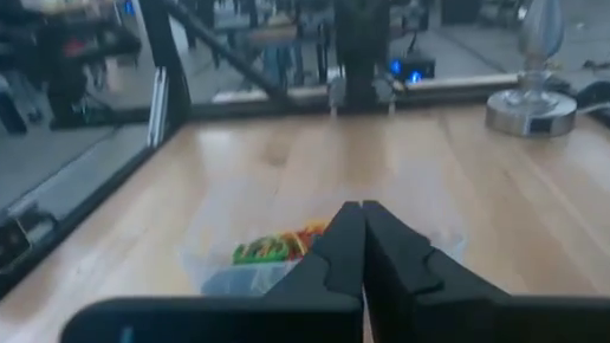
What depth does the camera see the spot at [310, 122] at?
It's about 712 millimeters away.
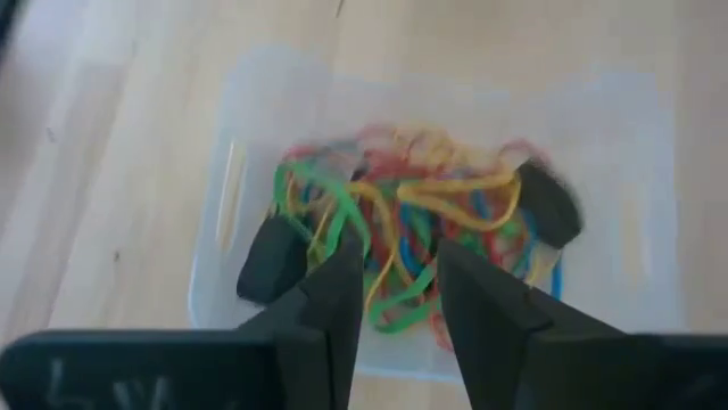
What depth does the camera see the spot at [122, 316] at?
It's about 220 millimeters away.
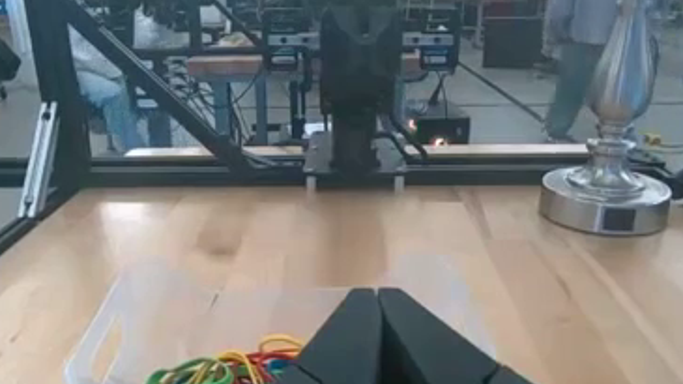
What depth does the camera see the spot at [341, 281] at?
It's about 520 millimeters away.
